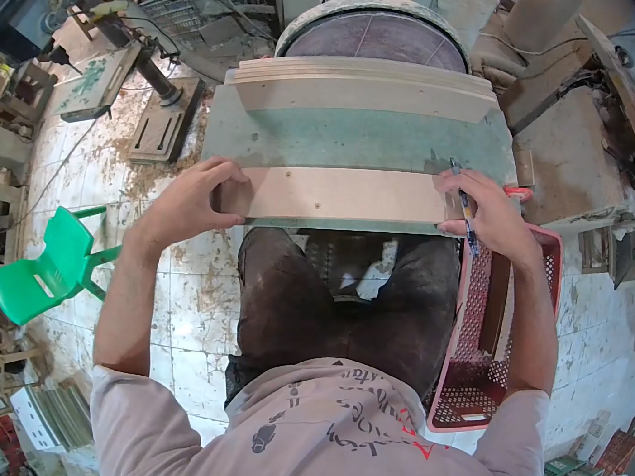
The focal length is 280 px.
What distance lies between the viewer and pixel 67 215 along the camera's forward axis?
2.244ft

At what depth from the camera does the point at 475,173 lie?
0.321 m

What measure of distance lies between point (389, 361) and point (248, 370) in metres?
0.244

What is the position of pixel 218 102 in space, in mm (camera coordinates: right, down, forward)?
(-152, -219, 387)

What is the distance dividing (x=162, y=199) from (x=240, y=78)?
192 mm

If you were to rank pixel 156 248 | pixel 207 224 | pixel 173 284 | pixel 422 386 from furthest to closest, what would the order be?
1. pixel 173 284
2. pixel 422 386
3. pixel 207 224
4. pixel 156 248

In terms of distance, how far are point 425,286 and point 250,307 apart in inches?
13.34

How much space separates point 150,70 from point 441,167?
108.3cm

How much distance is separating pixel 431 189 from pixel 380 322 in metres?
0.240

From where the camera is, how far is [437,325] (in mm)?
468

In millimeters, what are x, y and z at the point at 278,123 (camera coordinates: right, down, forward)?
(-54, -167, 379)

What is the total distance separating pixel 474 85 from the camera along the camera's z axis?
0.325m

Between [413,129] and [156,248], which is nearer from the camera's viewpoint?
[156,248]

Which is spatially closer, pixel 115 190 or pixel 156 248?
pixel 156 248

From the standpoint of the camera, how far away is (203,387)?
899mm

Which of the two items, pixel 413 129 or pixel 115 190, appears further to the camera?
pixel 115 190

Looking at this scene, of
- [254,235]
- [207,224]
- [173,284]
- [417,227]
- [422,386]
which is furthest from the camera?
[173,284]

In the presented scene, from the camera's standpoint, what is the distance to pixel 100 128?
1.038 metres

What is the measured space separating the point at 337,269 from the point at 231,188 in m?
0.659

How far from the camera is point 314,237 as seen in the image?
0.958 metres

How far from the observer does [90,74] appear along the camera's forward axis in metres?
0.520

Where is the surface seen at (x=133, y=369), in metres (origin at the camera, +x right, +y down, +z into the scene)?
(-0.217, 0.159, 0.253)

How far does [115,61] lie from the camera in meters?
0.524
